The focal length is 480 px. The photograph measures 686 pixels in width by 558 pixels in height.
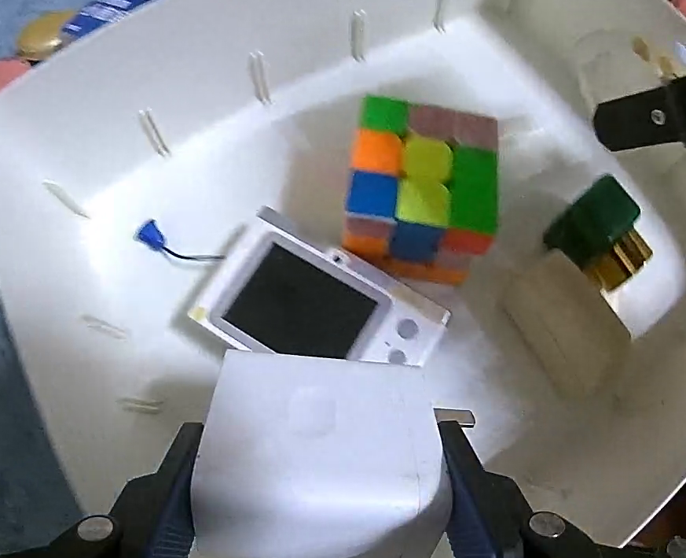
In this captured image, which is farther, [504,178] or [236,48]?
[504,178]

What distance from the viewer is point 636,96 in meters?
0.127

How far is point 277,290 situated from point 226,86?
105 mm

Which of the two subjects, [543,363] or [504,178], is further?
[504,178]

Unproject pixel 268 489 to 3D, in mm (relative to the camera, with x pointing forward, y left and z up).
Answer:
(91, 15, -43)

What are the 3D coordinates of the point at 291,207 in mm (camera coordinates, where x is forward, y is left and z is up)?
(214, 23, 32)

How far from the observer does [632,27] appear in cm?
19.4

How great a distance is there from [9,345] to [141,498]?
162mm

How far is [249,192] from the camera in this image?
0.708ft

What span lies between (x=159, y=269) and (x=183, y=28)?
0.104m

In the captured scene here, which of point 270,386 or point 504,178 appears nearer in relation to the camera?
point 270,386

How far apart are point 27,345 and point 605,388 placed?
0.222 m

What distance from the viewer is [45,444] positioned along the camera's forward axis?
176 mm

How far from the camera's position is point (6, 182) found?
14.7 centimetres

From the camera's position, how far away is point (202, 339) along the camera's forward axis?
0.632 feet

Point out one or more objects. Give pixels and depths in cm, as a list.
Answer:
- white bin (64, 286): 16.2 cm
- gold cap (598, 231): 17.7 cm
- colourful puzzle cube (421, 188): 16.0 cm

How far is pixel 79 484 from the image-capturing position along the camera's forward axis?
9.8 cm

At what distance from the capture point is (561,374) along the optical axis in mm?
179
